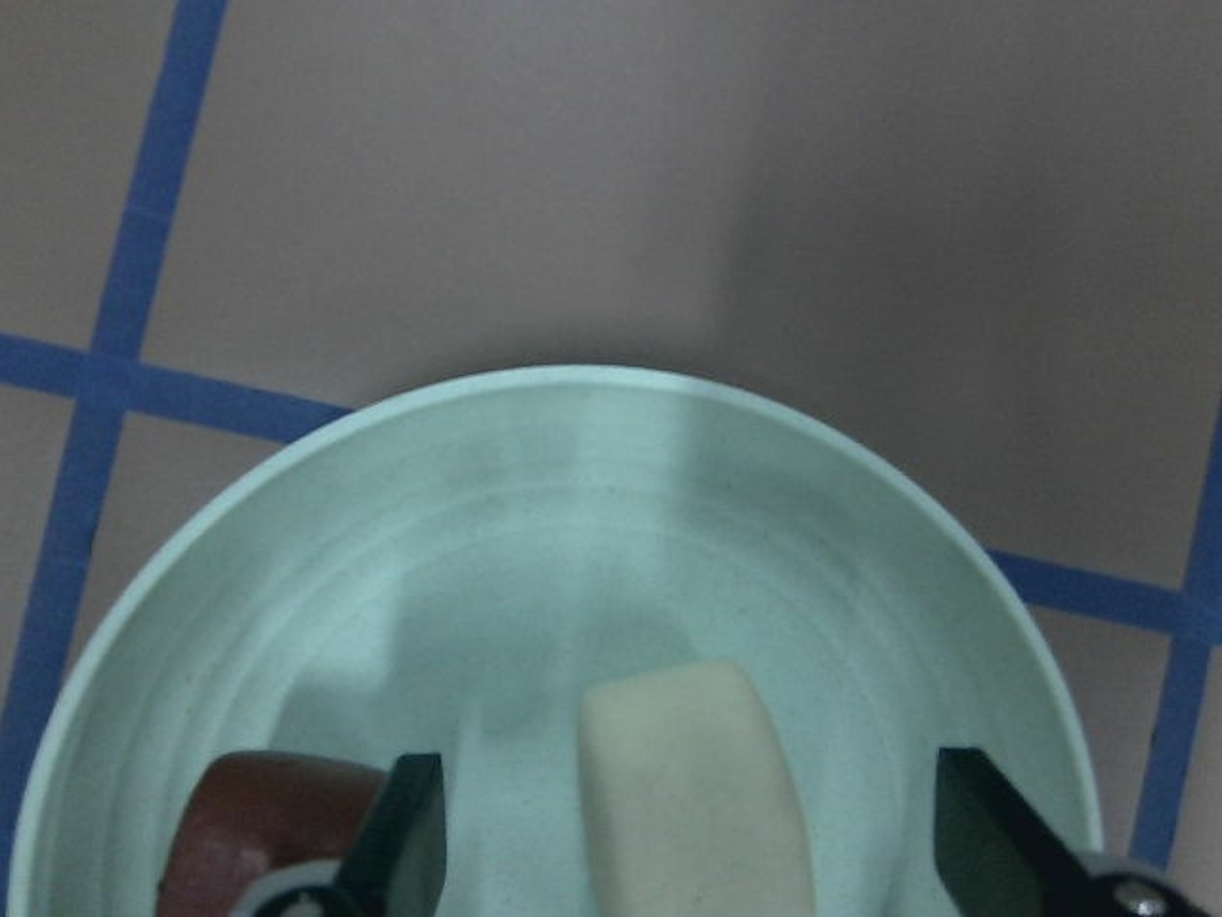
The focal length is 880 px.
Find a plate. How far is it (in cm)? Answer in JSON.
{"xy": [478, 549], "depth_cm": 17.9}
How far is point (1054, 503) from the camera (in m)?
0.195
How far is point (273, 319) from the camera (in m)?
0.181
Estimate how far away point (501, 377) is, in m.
0.158
